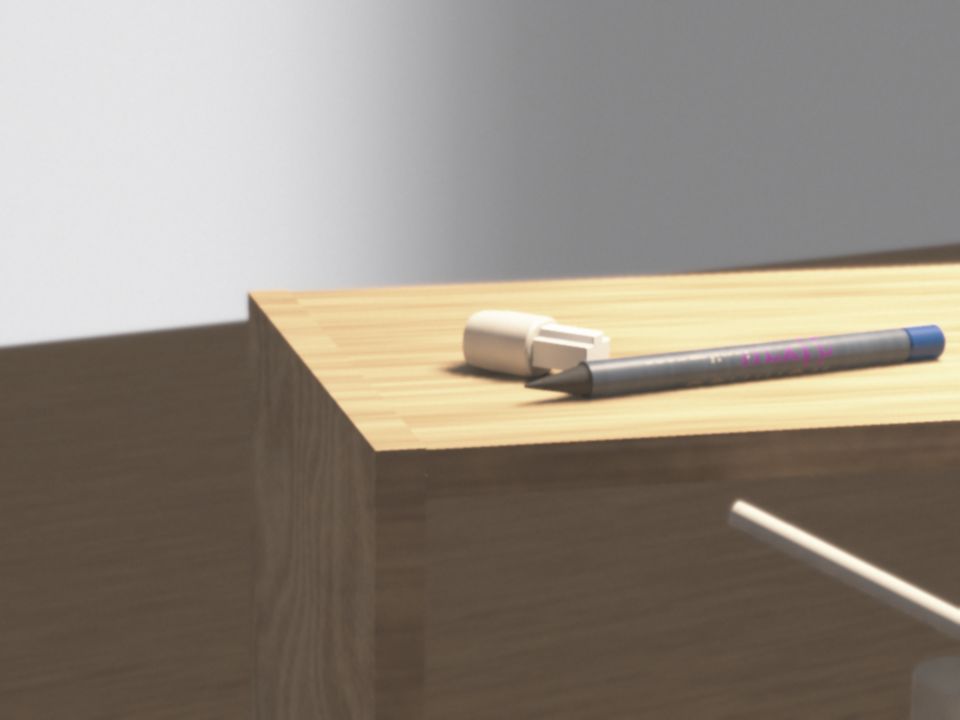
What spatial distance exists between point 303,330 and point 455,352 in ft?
0.146

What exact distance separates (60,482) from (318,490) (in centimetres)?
378.1

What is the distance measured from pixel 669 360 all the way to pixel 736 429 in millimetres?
37

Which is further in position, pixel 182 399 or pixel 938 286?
pixel 182 399

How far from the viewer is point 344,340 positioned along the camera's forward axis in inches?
25.31

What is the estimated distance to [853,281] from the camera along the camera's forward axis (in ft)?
2.378

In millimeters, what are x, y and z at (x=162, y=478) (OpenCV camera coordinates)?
(-553, 206, 4354)

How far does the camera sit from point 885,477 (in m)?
4.425

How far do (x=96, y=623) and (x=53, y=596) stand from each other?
0.142 metres

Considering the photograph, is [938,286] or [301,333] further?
[938,286]

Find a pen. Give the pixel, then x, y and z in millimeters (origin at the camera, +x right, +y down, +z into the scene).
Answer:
(745, 362), at (64, 1, 602)

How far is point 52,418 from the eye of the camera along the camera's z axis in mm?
4733

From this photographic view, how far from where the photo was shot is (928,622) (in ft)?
1.772

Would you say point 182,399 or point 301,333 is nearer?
point 301,333

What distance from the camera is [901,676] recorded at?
11.364ft

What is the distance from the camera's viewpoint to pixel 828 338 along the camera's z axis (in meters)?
0.615

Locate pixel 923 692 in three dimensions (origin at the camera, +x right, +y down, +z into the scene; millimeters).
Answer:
(114, 85, 640)

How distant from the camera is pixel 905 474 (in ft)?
14.584
